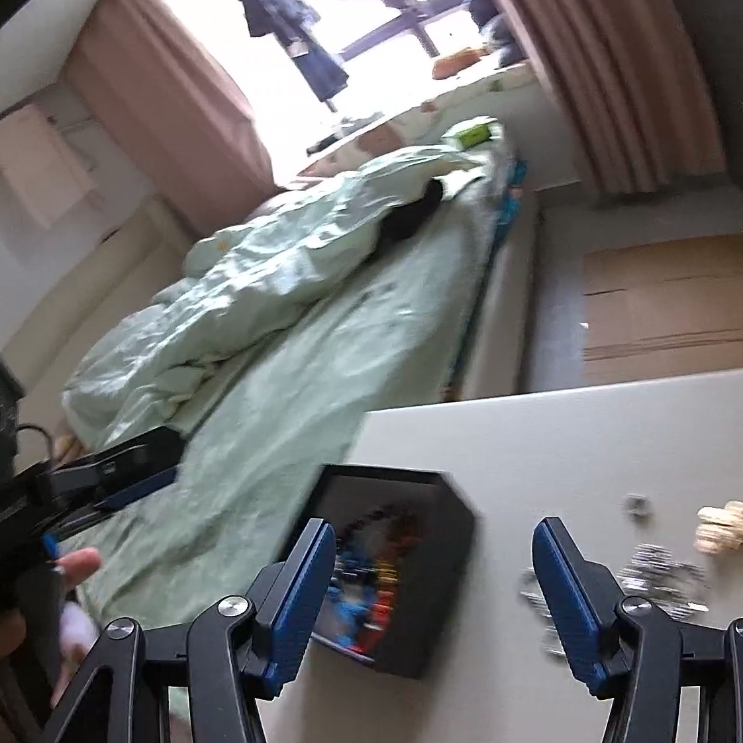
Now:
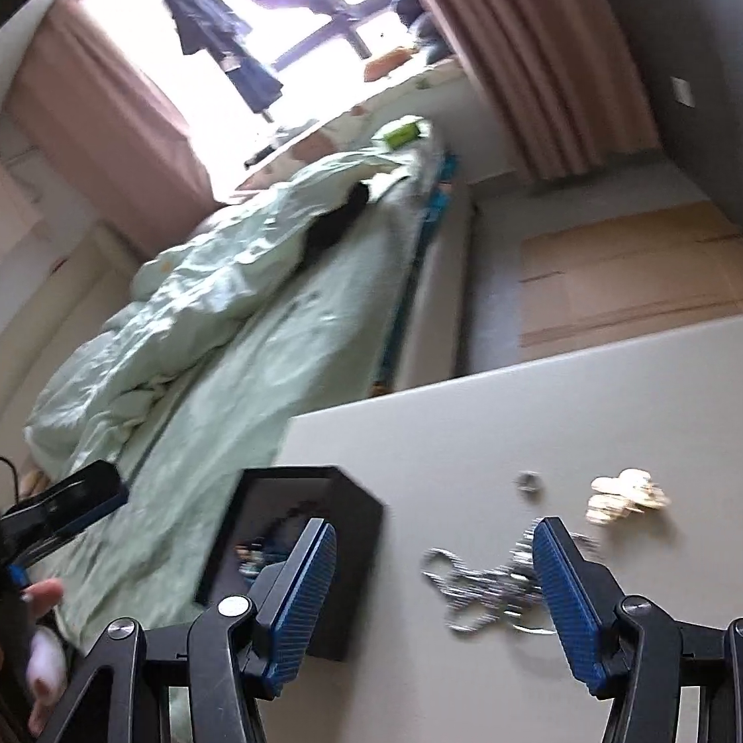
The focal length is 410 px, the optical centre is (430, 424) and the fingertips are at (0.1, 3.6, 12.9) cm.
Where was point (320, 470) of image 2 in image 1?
[421, 475]
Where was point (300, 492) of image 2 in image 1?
[387, 493]
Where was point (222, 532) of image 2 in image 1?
[297, 526]
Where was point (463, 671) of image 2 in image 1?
[558, 694]
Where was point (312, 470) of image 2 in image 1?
[410, 474]
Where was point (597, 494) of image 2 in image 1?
[704, 523]
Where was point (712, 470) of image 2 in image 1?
out of view
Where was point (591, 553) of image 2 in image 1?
[697, 582]
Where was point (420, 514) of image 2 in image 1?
[516, 529]
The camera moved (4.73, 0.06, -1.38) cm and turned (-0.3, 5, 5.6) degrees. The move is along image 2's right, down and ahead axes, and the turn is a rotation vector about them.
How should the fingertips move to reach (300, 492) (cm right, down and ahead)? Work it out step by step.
In image 1: (387, 493)
Lens distortion: too large to triangulate
Depth ≈ 29.3 cm
Right of the camera ≈ -9.7 cm
Down from the camera ≈ 5.1 cm
Offset = (right, down, depth) − fingertips = (-9.7, 5.1, 29.3) − (0.1, 3.6, 12.9) = (-9.8, 1.5, 16.4) cm
Would the fingertips close on that exact spot? no
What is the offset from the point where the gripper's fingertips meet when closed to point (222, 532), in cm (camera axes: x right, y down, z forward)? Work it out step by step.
In image 1: (297, 526)
Lens distortion: too large to triangulate
Depth ≈ 27.1 cm
Right of the camera ≈ -15.6 cm
Down from the camera ≈ 8.1 cm
Offset = (right, down, depth) − fingertips = (-15.6, 8.1, 27.1) − (0.1, 3.6, 12.9) = (-15.7, 4.5, 14.2) cm
Would the fingertips close on that exact spot? no
